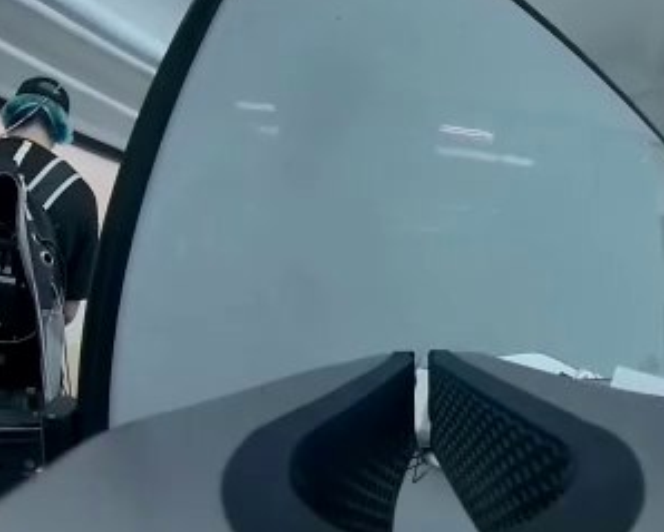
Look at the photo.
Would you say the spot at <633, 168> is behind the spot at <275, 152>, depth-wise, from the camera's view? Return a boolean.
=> True
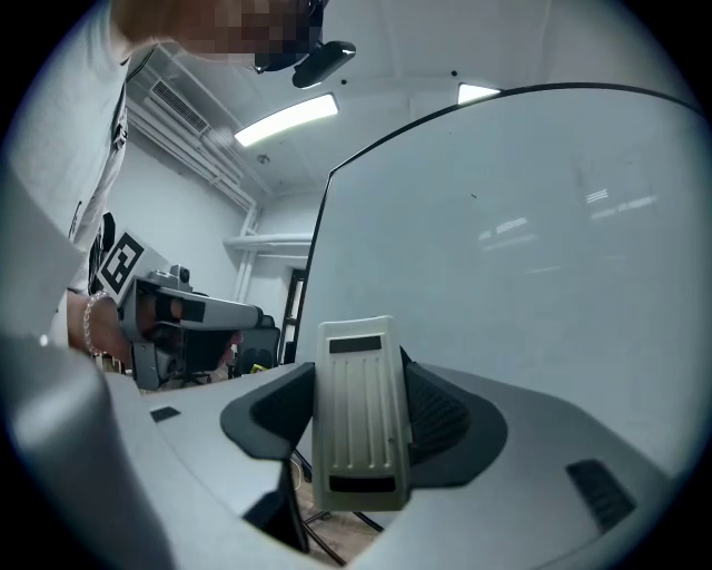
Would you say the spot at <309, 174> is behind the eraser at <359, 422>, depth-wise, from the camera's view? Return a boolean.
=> True
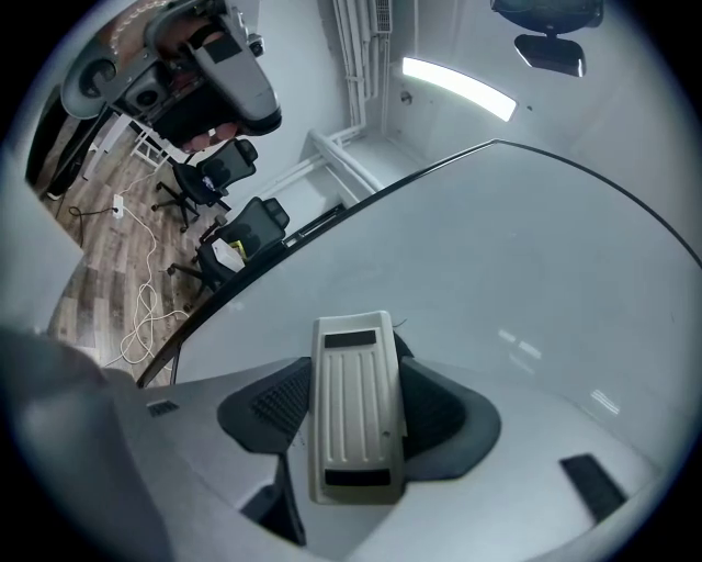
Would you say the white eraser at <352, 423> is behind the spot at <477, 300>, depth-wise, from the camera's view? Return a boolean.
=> False
